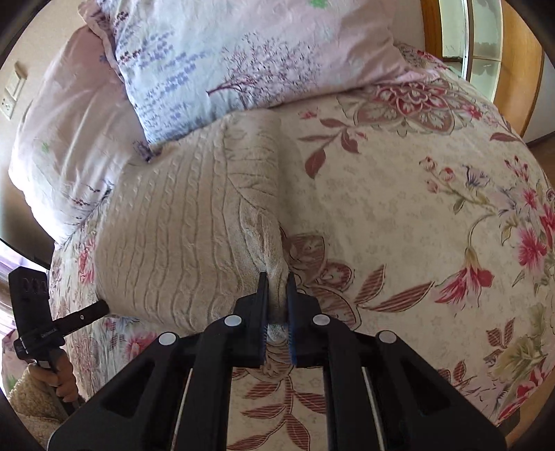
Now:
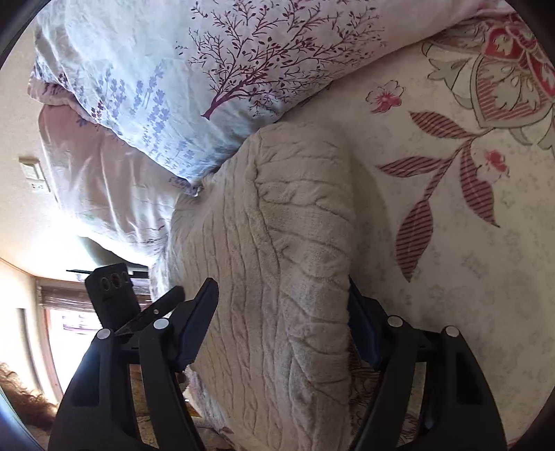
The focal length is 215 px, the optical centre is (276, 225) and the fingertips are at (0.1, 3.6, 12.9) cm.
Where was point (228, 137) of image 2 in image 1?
[210, 113]
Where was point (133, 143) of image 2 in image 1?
[134, 93]
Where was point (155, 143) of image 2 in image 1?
[156, 99]
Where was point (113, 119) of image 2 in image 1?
[136, 68]
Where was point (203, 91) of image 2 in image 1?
[218, 77]
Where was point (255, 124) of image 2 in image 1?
[231, 111]
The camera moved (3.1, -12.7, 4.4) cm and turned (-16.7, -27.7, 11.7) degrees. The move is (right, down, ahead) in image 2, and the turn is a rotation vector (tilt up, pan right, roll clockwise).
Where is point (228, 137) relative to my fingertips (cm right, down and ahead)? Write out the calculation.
Same point in image 1: (210, 113)
Lens distortion: too large to triangulate
Depth ≈ 16.6 cm
Right of the camera ≈ -4.0 cm
Down from the camera ≈ -7.4 cm
From the fingertips = (right, down, depth) - fingertips = (-4.0, -7.4, 16.6) - (0.1, 3.6, 12.9) = (-4.1, -11.0, 3.7) cm
Would closing now pinch that exact spot? no
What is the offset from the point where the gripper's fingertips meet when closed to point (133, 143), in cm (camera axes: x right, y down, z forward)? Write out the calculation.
Same point in image 1: (134, 93)
Lens distortion: too large to triangulate
Depth ≈ 19.4 cm
Right of the camera ≈ -16.6 cm
Down from the camera ≈ -9.5 cm
From the fingertips = (right, down, depth) - fingertips = (-16.6, -9.5, 19.4) - (0.1, 3.6, 12.9) = (-16.7, -13.1, 6.5) cm
Would closing now pinch that exact spot? no
